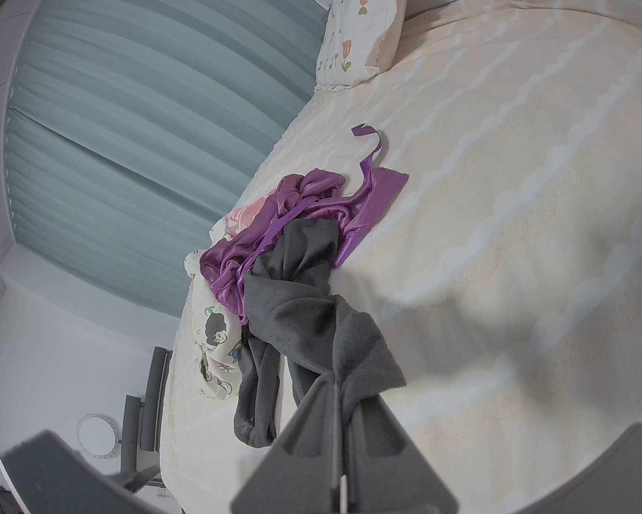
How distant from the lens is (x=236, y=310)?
25.4 centimetres

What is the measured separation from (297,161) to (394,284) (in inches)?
18.22

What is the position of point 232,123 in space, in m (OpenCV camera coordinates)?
(-0.569, -0.844, 1.177)

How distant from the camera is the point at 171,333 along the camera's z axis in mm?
2315

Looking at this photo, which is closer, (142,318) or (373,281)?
(373,281)

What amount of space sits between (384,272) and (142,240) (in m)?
2.258

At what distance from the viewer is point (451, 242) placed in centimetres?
13.9

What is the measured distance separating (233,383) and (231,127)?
1.435m

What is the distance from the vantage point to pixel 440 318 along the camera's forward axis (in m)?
0.124

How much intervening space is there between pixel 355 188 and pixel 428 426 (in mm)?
258

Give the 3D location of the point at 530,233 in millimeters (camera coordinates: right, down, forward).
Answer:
(128, -16, 95)

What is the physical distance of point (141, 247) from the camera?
169.0cm

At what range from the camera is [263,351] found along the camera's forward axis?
0.243 m

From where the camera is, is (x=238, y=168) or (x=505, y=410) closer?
(x=505, y=410)

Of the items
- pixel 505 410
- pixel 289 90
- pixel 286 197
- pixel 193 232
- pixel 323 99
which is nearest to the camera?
pixel 505 410

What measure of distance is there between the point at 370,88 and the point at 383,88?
0.178ft

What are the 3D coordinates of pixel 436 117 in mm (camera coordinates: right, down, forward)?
(129, -162, 198)

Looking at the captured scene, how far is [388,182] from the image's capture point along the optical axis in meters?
0.208

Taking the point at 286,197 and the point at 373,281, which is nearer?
the point at 373,281

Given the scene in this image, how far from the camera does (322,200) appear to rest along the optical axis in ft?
0.838

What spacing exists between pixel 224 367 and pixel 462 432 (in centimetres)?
31.1

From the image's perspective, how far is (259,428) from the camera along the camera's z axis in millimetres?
195

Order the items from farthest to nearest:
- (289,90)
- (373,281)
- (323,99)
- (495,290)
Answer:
(289,90) > (323,99) > (373,281) > (495,290)
